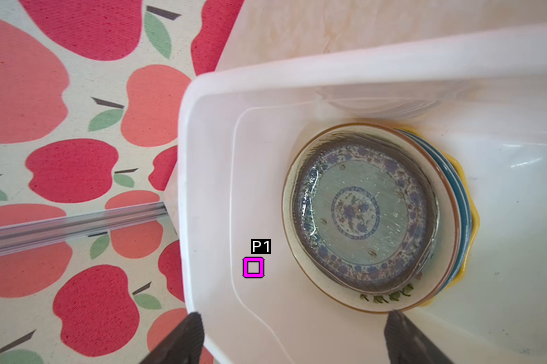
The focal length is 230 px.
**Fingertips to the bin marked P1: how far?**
0.193 meters

